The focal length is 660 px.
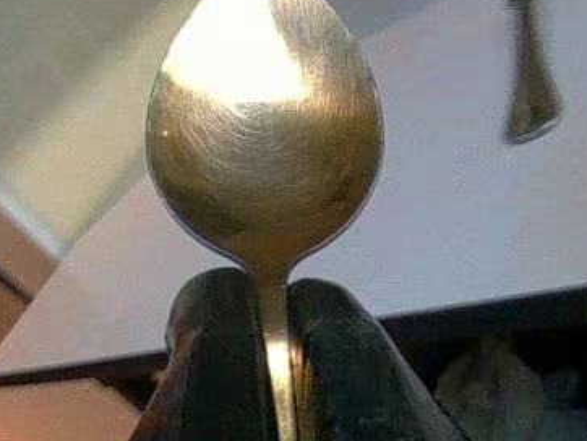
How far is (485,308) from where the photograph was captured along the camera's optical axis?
0.790ft

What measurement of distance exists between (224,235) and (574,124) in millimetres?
211

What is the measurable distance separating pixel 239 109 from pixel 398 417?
0.211 feet

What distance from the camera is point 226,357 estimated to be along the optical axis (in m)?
0.073

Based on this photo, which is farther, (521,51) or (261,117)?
(521,51)

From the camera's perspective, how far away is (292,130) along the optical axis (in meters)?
0.112

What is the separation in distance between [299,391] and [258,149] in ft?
0.153

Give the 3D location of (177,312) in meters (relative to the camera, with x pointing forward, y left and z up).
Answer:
(0.093, 0.017, -0.013)

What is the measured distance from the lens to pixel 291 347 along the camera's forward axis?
8.7 centimetres

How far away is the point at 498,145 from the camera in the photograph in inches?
11.70

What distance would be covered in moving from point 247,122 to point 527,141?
0.205 meters

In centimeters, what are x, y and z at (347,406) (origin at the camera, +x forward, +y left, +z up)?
(6.6, -0.5, -1.9)

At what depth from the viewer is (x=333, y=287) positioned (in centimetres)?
9.3

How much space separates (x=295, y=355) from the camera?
3.30 inches

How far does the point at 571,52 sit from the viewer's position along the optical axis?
31.4cm

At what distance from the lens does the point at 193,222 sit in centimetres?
11.3

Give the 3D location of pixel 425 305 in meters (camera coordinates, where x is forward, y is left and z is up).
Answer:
(0.257, -0.050, -0.033)

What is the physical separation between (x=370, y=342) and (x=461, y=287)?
18.3 centimetres

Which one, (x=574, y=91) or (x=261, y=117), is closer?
(x=261, y=117)

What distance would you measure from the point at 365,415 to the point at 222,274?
35mm
